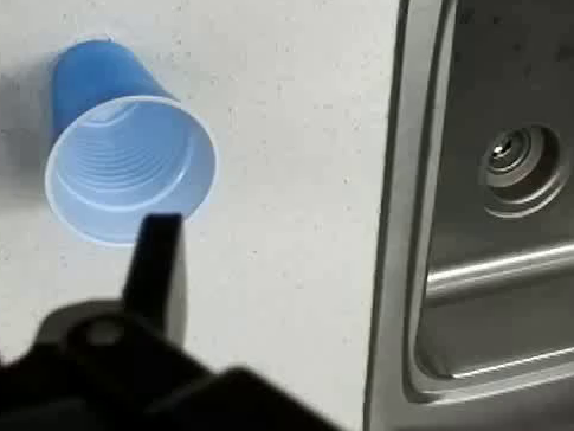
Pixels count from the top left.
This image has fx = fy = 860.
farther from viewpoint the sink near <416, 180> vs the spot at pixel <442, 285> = the spot at pixel <442, 285>
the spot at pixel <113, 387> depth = 10.2cm
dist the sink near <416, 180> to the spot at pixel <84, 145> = 26.7cm
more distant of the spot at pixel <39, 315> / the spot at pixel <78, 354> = the spot at pixel <39, 315>
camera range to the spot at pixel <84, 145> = 51.8cm
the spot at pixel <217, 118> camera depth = 58.1cm
